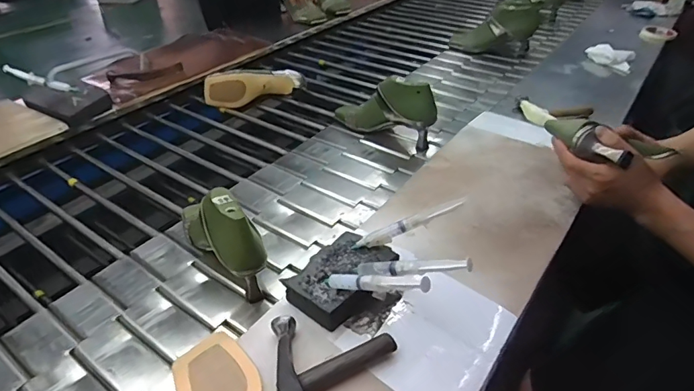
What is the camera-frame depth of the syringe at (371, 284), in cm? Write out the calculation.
Opposite edges: (324, 282), (430, 284)
Real span across the view ≈ 11.5 cm
Span in the image = √((430 - 324)² + (284 - 282)²) = 106 px
Focal length ≈ 470 px
Depth = focal length × real span / span in the image = 470 × 11.5 / 106 = 51.0 cm
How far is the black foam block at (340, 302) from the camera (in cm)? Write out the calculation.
Opposite edges: (286, 294), (401, 294)
Real span across the view ≈ 14.4 cm
Span in the image = 401 - 286 = 115 px
Depth = focal length × real span / span in the image = 470 × 14.4 / 115 = 58.9 cm
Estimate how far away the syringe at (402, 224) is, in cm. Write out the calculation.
Opposite edges: (353, 248), (465, 200)
Real span across the view ≈ 15.6 cm
Span in the image = √((465 - 353)² + (248 - 200)²) = 122 px
Depth = focal length × real span / span in the image = 470 × 15.6 / 122 = 60.1 cm
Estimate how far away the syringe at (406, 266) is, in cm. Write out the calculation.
Opposite edges: (354, 270), (472, 265)
Real span across the view ≈ 13.2 cm
Span in the image = √((472 - 354)² + (270 - 265)²) = 118 px
Depth = focal length × real span / span in the image = 470 × 13.2 / 118 = 52.6 cm
